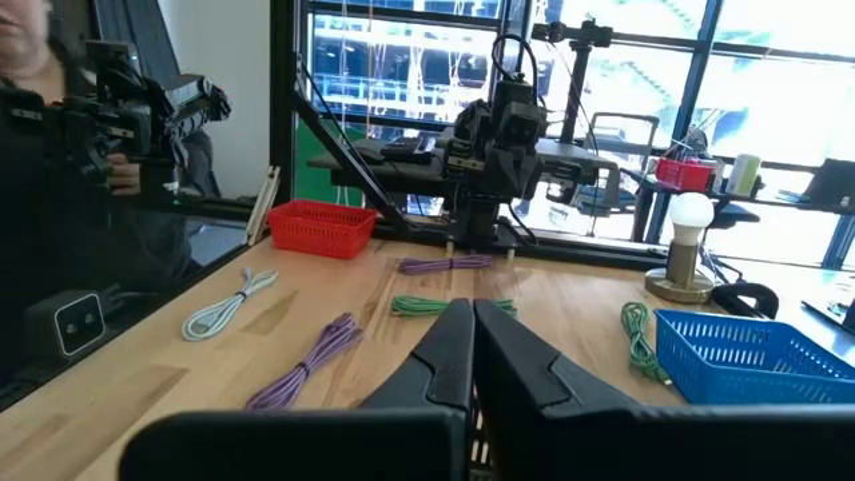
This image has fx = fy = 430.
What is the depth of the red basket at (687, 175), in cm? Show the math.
Real span ≈ 28.8 cm
Edges: (655, 171), (708, 180)
Span in the image = √((708 − 655)² + (180 − 171)²) = 54 px
Depth = focal length × real span ÷ span in the image = 430 × 28.8 ÷ 54 = 229.3 cm
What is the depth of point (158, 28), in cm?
299.8
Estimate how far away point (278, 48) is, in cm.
69.7
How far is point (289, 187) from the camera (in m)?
0.765
